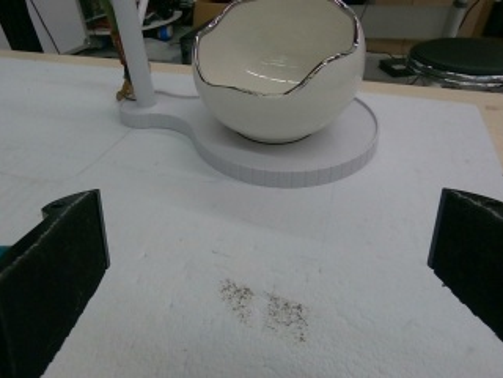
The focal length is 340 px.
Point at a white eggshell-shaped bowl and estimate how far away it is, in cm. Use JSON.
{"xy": [280, 48], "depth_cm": 30.2}
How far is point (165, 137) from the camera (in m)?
0.329
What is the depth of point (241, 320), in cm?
18.0
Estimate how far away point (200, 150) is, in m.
0.297
